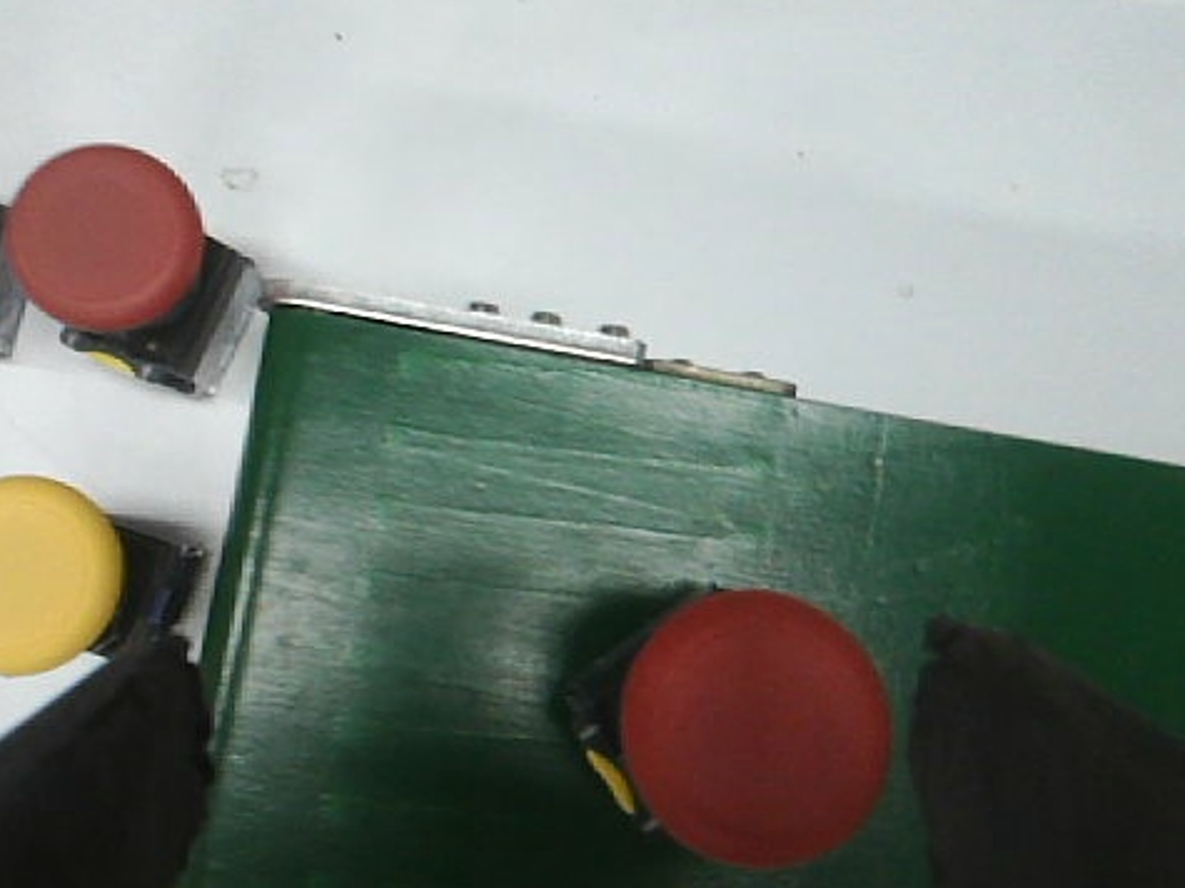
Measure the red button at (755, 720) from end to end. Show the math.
Physical size ~ 3.8 cm
Endpoints: (755, 592), (755, 866)
Size in pixels = 866 - 592 = 274 px
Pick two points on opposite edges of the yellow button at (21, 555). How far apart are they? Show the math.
Physical size ~ 3.8 cm
Endpoints: (21, 477), (21, 674)
Size in pixels = 674 - 477 = 197 px
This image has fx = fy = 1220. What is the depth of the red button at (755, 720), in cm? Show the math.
Depth = focal length * physical size / size in pixels = 1220 * 3.8 / 274 = 16.9 cm
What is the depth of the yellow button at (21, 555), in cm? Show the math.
Depth = focal length * physical size / size in pixels = 1220 * 3.8 / 197 = 23.5 cm
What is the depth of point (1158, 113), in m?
0.345
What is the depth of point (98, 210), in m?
0.245
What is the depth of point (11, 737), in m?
0.094
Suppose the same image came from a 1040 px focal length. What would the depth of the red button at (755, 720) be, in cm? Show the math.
Depth = focal length * physical size / size in pixels = 1040 * 3.8 / 274 = 14.4 cm
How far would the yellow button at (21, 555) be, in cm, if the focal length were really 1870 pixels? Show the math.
Depth = focal length * physical size / size in pixels = 1870 * 3.8 / 197 = 36.1 cm
